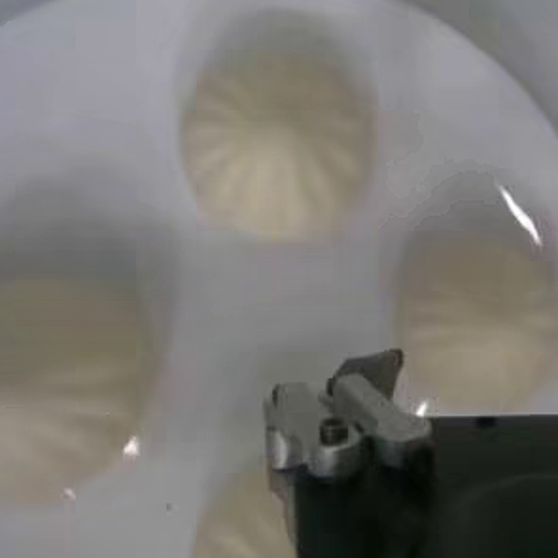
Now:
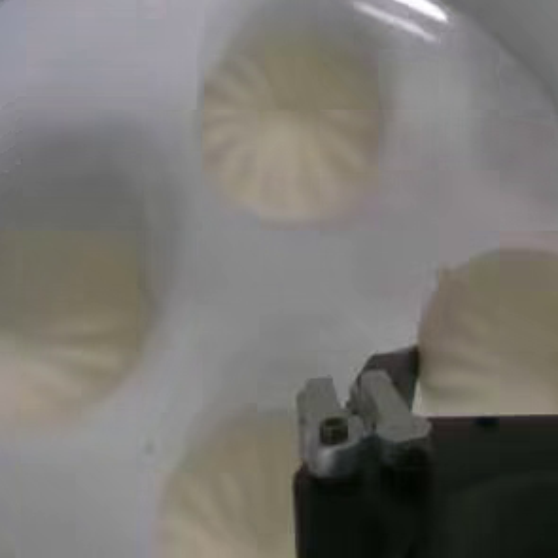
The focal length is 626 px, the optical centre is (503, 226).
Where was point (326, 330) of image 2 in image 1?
[340, 348]
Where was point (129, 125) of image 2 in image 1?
[110, 162]
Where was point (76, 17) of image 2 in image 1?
[46, 56]
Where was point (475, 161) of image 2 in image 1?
[464, 158]
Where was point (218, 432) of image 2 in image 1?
[241, 474]
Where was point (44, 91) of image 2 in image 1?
[18, 135]
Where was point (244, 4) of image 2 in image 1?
[217, 27]
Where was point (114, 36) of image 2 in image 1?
[87, 72]
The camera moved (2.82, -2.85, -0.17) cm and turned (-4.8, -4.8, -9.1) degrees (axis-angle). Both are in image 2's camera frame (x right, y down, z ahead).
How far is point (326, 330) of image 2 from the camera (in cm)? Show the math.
Same point in image 1: (340, 348)
Lens distortion: small
Corrected for the turn = (340, 348) rotated by (4.8, 4.8, 9.1) degrees = (384, 270)
Parallax in y = 270 - 330 = -60 px
Pixels from centre = 270 - 226 = 44 px
Depth = (focal length * move down - pixels from centre * move ahead) / parallax = (626 * (-2.85) - 44 * (-0.17)) / (-60) = (-1784.1 - (-7.48)) / (-60) = -1776.62 / (-60) = 29.6 cm
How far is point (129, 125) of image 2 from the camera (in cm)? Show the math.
Same point in image 1: (110, 162)
Lens distortion: small
Corrected for the turn = (110, 162) rotated by (4.8, 4.8, 9.1) degrees = (192, 57)
Parallax in y = 57 - 125 = -68 px
Pixels from centre = 57 - 226 = -169 px
Depth = (focal length * move down - pixels from centre * move ahead) / parallax = (626 * (-2.85) - (-169) * (-0.17)) / (-68) = (-1784.1 - 28.73) / (-68) = -1812.83 / (-68) = 26.7 cm
